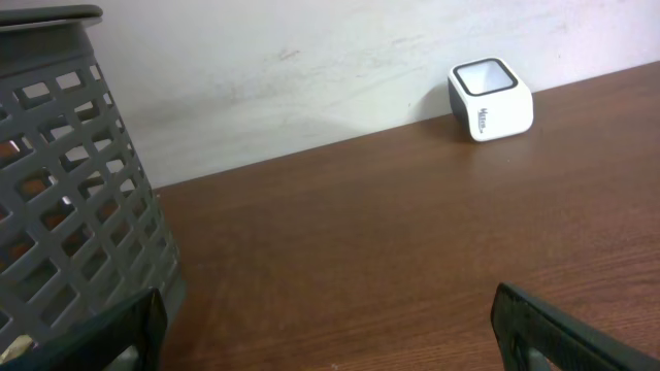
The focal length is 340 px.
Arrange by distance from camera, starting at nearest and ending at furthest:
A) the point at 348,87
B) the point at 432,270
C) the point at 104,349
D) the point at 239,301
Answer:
the point at 104,349
the point at 432,270
the point at 239,301
the point at 348,87

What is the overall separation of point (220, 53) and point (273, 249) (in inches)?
14.13

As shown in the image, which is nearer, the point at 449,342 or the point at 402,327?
the point at 449,342

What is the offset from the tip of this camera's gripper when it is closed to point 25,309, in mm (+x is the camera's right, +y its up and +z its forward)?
(-175, -37, 96)

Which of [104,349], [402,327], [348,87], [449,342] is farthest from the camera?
[348,87]

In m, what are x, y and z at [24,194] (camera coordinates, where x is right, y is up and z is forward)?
(-0.185, -0.005, 0.200)

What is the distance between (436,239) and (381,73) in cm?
34.8

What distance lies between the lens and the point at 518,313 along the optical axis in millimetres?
83

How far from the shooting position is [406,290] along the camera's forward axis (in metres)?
0.305

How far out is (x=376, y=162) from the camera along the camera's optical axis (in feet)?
1.731

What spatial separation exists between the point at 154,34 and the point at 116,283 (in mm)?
448

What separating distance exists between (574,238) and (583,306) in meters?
0.077

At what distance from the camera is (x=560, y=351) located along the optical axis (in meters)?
0.068

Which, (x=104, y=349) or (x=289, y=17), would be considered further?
(x=289, y=17)

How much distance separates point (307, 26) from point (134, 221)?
409 mm

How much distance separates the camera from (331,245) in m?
0.384

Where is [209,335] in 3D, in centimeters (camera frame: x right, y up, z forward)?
(-11.6, -14.2, 31.6)

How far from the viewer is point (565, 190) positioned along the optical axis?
0.363 metres

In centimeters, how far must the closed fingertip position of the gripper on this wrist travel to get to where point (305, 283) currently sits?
25.8

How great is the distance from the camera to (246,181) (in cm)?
58.3

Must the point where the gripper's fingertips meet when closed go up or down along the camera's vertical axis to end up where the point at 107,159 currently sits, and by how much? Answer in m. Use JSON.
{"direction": "up", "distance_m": 0.056}

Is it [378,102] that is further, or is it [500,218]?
[378,102]

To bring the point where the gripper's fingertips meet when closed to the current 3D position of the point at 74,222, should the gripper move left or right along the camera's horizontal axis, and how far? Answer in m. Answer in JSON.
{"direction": "left", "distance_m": 0.177}

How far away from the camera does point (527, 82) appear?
605 millimetres

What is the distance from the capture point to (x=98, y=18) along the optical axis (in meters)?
0.257

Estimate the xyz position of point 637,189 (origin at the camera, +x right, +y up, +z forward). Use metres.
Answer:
(0.312, -0.003, 0.338)

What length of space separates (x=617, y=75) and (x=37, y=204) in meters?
0.797
